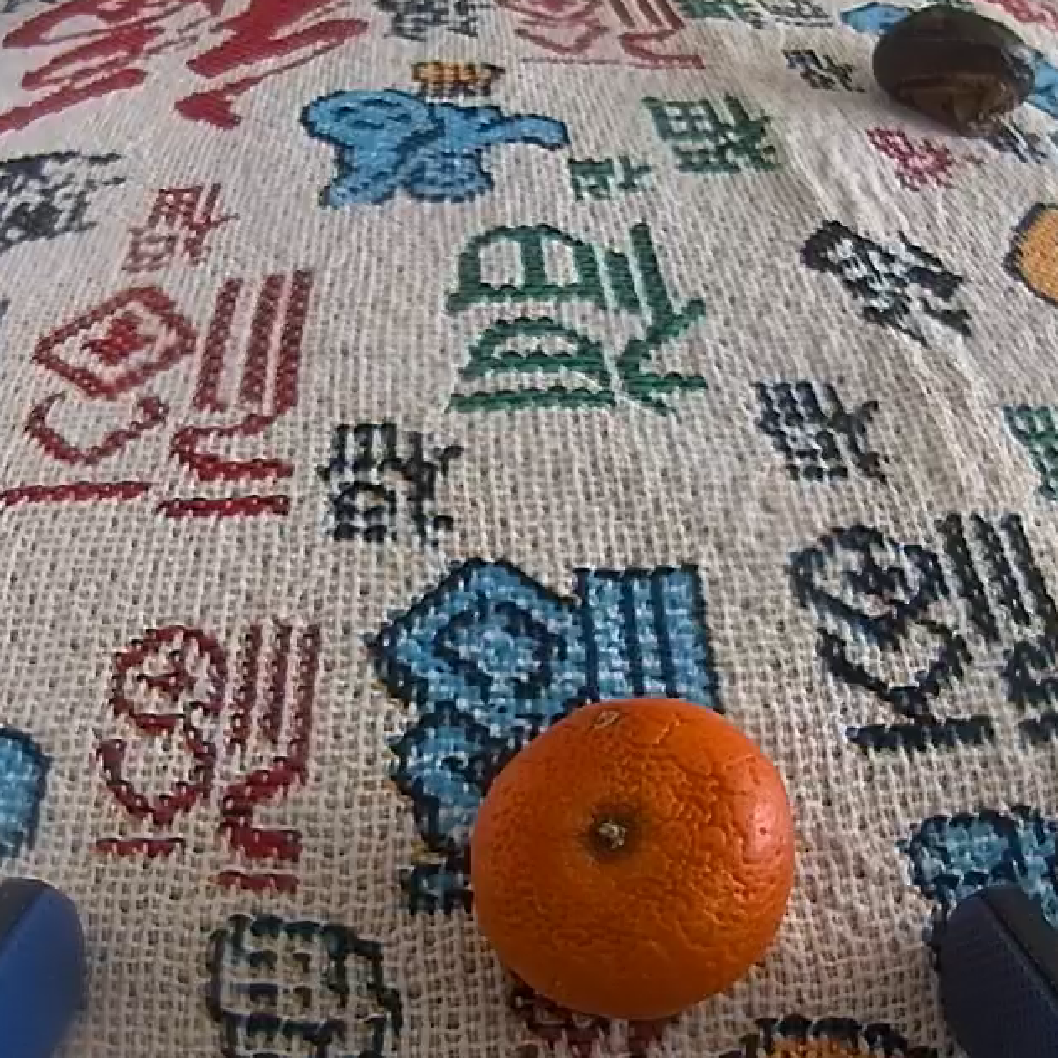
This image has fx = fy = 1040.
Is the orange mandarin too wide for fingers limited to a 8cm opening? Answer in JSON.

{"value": false}

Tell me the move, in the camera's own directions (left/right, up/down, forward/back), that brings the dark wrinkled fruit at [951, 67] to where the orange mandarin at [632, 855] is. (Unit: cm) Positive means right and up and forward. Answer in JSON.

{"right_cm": -9.7, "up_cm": -15.3, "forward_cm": -11.8}

